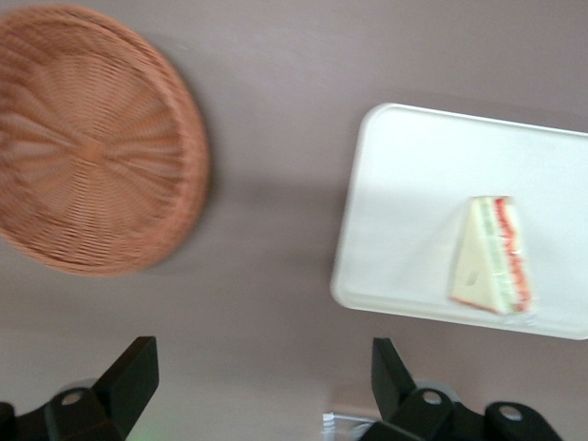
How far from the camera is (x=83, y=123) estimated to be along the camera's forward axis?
44.0cm

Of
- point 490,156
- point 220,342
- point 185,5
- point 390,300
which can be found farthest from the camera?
point 220,342

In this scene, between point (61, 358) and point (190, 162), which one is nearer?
point (190, 162)

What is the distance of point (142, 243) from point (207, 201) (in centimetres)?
9.5

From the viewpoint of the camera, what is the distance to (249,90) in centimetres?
43.3

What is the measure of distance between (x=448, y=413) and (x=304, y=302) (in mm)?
419

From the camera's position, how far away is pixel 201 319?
0.523 m

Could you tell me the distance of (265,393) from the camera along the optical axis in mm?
555

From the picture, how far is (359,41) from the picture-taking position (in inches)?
16.31

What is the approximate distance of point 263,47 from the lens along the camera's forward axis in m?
0.420

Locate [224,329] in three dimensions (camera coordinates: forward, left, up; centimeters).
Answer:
(52.6, 9.9, -15.6)

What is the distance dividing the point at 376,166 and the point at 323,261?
14.1 cm

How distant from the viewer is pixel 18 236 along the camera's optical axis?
1.451ft

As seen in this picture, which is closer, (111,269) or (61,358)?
(111,269)

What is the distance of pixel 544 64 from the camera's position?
413 millimetres

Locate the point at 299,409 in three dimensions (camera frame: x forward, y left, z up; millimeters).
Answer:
(561, -9, -290)

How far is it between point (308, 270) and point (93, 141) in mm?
312

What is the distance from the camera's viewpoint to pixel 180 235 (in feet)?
1.414

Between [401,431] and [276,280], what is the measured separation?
42.2 centimetres

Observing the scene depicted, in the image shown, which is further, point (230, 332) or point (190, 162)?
point (230, 332)

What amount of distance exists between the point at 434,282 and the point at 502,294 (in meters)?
0.106

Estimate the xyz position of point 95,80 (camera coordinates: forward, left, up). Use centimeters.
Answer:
(42.3, 22.8, 16.1)

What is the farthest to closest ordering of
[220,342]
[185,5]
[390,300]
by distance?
[220,342], [390,300], [185,5]
